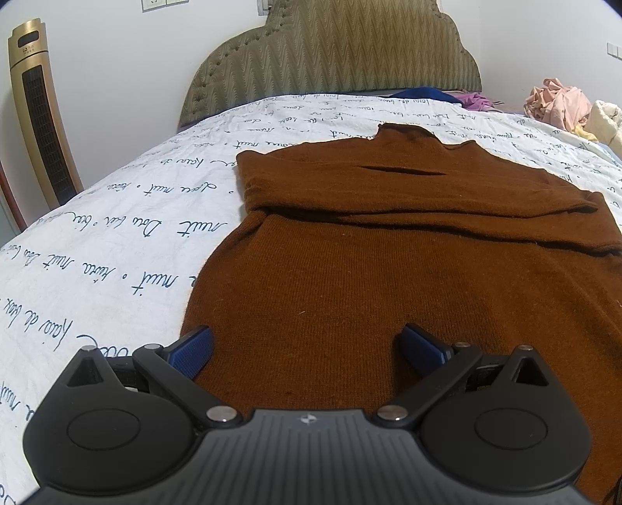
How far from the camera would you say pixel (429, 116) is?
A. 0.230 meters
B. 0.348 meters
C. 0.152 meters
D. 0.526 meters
D. 0.526 meters
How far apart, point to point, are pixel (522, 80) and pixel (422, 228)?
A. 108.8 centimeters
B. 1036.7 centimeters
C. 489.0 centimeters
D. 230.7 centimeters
D. 230.7 centimeters
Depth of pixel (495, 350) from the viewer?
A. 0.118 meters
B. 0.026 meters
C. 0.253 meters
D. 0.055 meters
A. 0.118 meters
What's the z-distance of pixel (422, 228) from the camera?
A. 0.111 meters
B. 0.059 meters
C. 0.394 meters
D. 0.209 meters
D. 0.209 meters
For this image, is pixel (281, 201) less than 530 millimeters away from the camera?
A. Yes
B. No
A. Yes
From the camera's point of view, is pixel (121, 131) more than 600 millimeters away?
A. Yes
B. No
A. Yes
